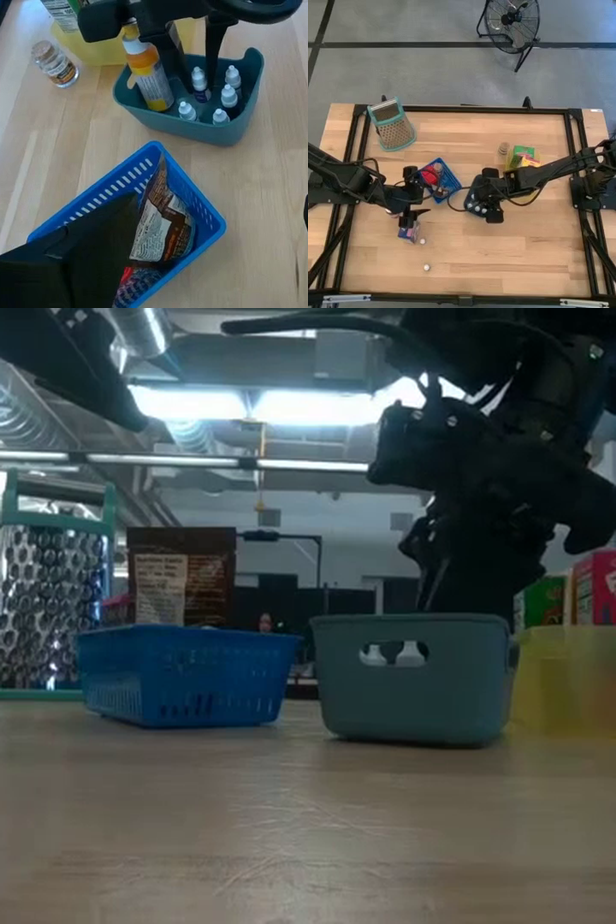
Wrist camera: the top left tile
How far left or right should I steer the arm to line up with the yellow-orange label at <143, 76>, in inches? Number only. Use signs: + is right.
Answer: -3
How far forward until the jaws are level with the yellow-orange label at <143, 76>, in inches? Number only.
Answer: 9
